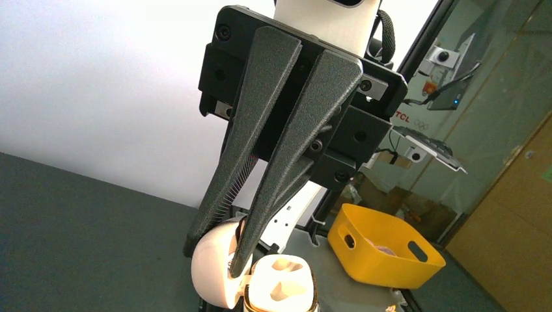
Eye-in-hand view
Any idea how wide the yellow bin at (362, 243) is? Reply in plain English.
The breadth of the yellow bin at (362, 243) is about 31.2 centimeters.
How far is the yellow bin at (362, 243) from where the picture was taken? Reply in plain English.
Along the camera's viewing axis, the yellow bin at (362, 243) is 69.9 centimeters out.
